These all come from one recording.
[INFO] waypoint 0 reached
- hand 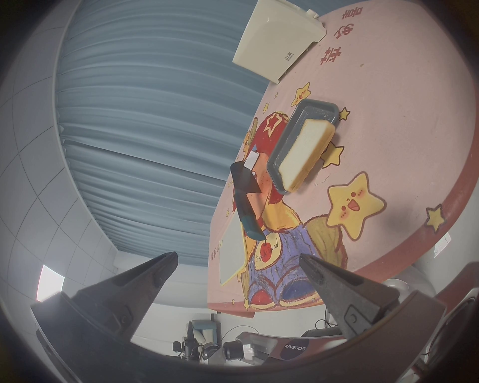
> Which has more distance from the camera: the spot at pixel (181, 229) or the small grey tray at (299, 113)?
The spot at pixel (181, 229).
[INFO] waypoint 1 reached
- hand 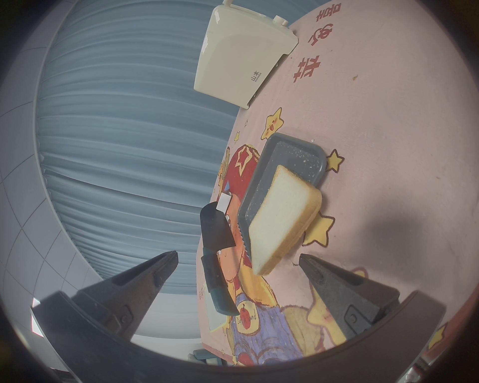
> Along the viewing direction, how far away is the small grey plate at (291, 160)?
Roughly 0.135 meters.
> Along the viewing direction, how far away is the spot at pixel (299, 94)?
Roughly 0.137 meters.
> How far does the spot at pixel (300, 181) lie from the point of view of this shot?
Roughly 0.091 meters.
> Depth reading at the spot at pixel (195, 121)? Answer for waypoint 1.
Roughly 0.801 meters.
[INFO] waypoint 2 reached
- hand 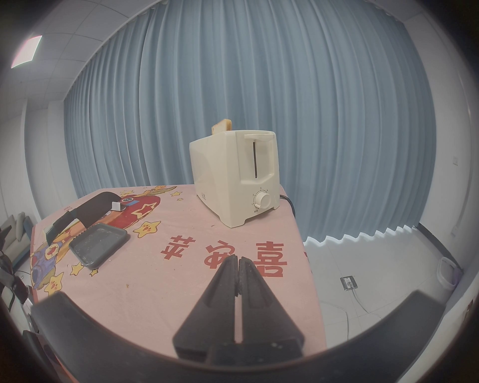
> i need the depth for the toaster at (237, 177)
Roughly 0.200 meters.
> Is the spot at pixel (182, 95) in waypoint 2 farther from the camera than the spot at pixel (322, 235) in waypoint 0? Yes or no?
Yes.
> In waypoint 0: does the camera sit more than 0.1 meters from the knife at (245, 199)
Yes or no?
Yes.
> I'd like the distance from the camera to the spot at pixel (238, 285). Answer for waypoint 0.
Roughly 0.291 meters.
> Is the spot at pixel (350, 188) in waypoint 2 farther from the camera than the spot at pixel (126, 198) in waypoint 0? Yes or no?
No.
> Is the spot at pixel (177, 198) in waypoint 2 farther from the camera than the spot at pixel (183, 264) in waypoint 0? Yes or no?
No.
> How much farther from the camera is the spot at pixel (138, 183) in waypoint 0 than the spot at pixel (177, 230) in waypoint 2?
0.996 meters.
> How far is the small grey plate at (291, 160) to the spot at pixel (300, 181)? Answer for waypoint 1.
Roughly 0.053 meters.
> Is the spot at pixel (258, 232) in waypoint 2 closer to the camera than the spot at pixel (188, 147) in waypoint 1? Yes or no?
Yes.
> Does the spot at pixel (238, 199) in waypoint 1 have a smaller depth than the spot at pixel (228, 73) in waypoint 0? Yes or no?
Yes.
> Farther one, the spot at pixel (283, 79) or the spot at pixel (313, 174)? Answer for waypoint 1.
The spot at pixel (283, 79).
